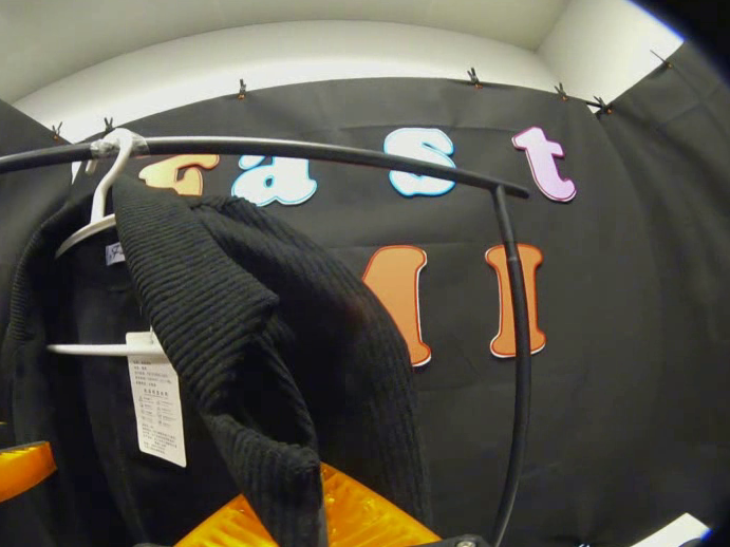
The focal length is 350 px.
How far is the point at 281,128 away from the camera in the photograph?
38.57 inches

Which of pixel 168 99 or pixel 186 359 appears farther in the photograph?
pixel 168 99

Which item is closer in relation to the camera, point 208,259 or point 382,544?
point 382,544

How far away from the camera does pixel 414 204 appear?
86.6 cm

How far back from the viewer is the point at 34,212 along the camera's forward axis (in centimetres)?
72.7

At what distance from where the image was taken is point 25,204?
0.71m

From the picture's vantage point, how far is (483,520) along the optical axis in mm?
668

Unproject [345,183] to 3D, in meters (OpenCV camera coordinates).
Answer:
(-0.044, -0.280, 0.895)

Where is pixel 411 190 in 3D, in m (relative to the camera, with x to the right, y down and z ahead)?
(0.130, -0.251, 0.878)

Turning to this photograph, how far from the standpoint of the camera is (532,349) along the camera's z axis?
78.1cm

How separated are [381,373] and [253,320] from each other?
0.07 metres

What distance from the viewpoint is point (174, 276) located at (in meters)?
0.12

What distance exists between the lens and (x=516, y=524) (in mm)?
664

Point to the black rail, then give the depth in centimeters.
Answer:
[295, 148], 28.7 centimeters

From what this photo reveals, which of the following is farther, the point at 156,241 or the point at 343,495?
the point at 156,241

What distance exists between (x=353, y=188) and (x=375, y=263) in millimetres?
247

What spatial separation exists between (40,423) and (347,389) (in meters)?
0.24

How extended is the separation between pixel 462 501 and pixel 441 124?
4.029 ft
